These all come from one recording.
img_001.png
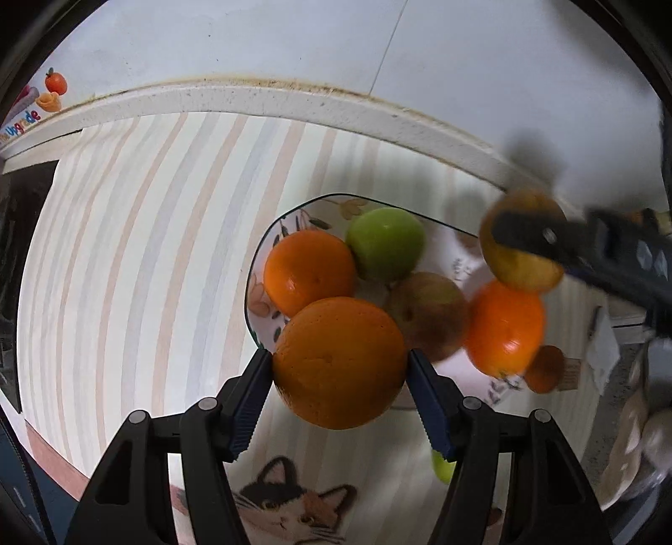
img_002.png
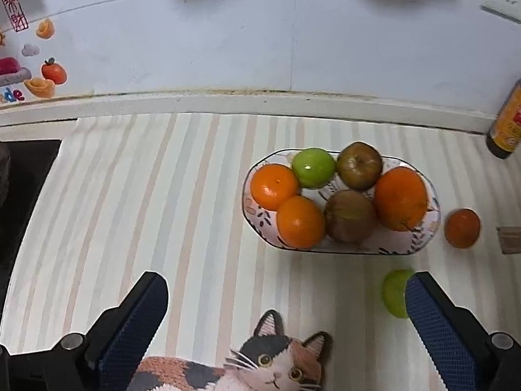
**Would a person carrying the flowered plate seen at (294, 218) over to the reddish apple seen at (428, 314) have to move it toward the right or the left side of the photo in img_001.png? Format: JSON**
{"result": "right"}

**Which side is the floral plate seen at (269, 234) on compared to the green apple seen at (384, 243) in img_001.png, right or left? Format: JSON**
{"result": "left"}

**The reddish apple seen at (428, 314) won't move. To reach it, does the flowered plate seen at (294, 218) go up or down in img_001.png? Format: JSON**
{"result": "down"}

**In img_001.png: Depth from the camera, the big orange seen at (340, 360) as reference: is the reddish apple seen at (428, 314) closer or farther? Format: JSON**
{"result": "farther"}

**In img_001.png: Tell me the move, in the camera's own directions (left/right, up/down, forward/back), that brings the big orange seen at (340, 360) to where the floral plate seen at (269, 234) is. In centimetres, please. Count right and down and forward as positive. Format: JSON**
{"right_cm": -5.1, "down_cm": -6.5, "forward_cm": 8.7}

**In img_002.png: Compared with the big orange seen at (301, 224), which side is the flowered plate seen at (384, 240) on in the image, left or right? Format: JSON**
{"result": "right"}

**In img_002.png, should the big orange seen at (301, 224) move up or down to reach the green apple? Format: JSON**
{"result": "up"}

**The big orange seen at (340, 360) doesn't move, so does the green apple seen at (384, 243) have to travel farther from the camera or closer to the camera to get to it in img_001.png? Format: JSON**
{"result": "closer"}

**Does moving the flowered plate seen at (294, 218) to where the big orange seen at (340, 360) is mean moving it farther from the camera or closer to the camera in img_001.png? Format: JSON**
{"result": "closer"}

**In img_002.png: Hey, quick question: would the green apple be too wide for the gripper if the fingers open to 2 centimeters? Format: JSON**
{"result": true}

